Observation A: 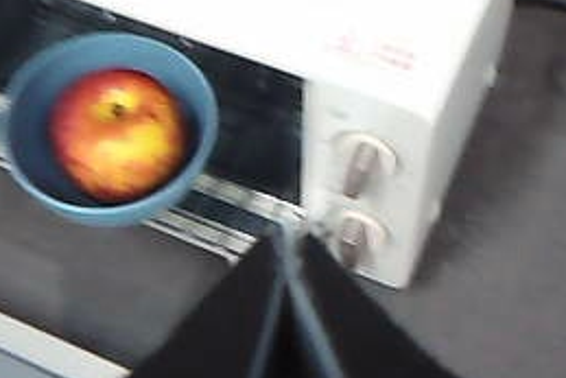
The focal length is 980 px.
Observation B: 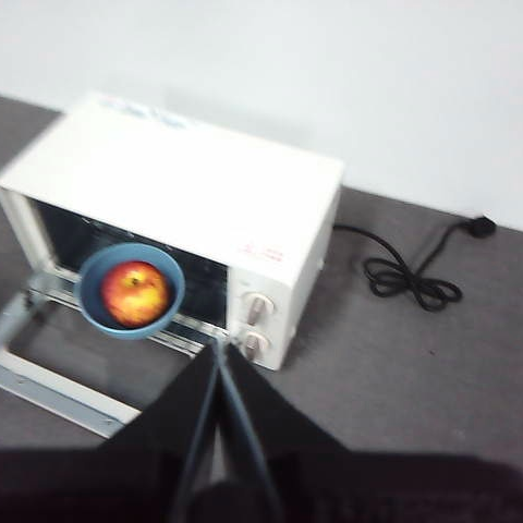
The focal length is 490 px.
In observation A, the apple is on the left.
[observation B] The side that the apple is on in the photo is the left.
